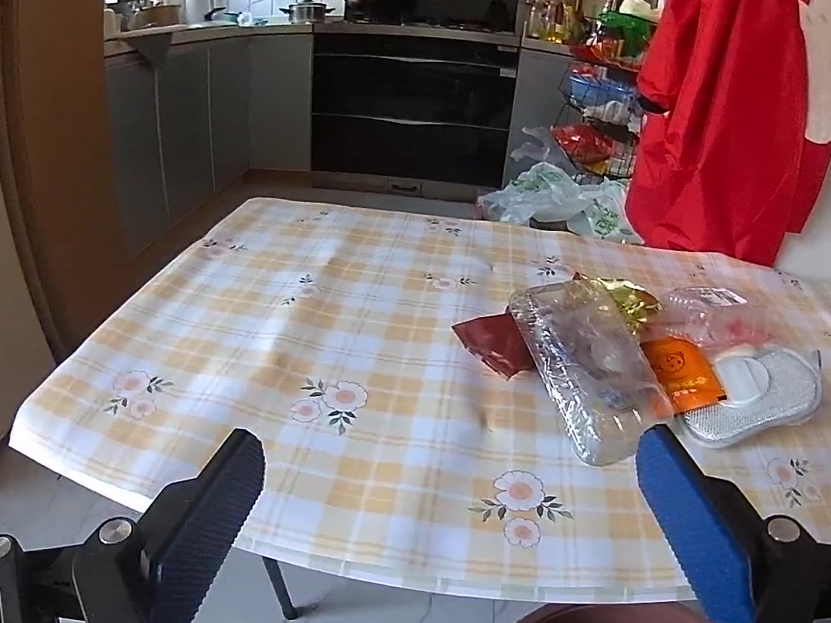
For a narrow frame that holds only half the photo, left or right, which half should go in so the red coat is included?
right

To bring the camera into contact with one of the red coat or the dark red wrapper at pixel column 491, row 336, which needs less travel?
the dark red wrapper

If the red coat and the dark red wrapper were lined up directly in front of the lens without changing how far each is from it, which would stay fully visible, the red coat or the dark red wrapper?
the dark red wrapper

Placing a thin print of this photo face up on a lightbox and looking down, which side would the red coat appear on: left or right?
right

